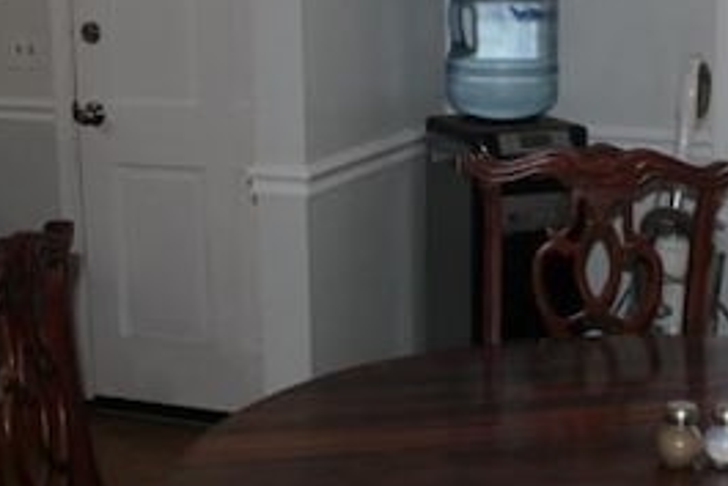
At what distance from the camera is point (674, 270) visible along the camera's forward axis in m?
3.48

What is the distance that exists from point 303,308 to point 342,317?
208mm

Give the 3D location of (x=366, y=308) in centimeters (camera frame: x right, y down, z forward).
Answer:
(1, 17, 375)

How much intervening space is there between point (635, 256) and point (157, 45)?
215 cm

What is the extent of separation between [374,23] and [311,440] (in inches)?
73.4

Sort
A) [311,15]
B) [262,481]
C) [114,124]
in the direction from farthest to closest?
[114,124], [311,15], [262,481]

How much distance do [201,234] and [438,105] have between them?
853 millimetres

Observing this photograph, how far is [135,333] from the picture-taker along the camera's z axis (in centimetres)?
467

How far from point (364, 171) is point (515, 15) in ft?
2.07

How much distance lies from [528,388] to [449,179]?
1.60 meters

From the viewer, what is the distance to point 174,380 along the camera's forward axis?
182 inches

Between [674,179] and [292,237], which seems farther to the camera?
[292,237]

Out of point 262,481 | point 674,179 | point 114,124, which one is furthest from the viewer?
point 114,124

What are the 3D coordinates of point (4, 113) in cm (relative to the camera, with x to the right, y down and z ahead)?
(-112, -41, 480)

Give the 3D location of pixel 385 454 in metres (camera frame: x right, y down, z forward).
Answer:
(0.03, 0.28, 1.95)

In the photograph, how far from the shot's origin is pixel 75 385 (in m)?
2.06

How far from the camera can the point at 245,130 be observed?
435cm

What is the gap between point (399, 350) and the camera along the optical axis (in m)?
4.01

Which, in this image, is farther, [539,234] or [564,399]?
[539,234]

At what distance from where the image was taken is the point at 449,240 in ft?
12.5

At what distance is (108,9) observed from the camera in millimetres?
4503

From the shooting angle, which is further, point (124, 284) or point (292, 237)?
point (124, 284)

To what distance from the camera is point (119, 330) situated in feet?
15.4
